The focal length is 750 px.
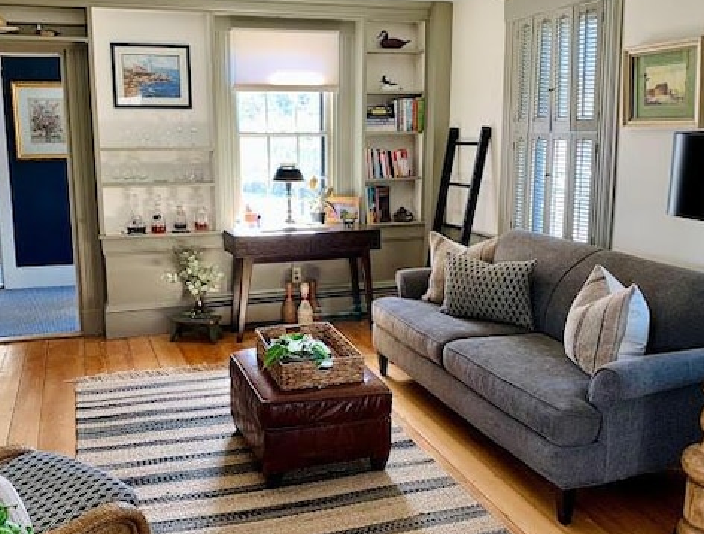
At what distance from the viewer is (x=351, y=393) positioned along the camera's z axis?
3.12 m

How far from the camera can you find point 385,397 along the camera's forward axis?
124 inches

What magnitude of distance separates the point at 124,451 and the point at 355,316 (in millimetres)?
2734

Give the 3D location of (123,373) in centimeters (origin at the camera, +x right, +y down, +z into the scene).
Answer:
(-140, 65, 456)

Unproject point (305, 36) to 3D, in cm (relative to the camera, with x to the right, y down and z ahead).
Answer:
(-35, -170, 557)

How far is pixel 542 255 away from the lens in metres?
4.06

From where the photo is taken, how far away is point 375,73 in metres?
5.77

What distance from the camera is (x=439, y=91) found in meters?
5.72

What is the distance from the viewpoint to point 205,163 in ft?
18.0

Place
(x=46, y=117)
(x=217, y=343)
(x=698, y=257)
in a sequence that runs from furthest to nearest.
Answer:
(x=46, y=117) → (x=217, y=343) → (x=698, y=257)

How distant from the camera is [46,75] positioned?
22.8 feet

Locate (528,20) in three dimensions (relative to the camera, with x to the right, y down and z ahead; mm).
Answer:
(1089, -1525, 4713)

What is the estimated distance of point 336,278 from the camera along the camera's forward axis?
5.97 meters

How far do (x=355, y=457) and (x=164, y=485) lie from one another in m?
0.81

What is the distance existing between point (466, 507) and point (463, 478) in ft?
0.95

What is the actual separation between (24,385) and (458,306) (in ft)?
8.39

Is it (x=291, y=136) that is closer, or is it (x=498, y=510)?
(x=498, y=510)

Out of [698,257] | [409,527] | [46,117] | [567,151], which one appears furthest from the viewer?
[46,117]

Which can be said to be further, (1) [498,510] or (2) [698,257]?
(2) [698,257]

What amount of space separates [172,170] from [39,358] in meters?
1.60

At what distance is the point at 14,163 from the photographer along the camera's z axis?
6.97 meters

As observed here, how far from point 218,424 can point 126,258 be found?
199 centimetres

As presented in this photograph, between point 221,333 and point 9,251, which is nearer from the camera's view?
point 221,333
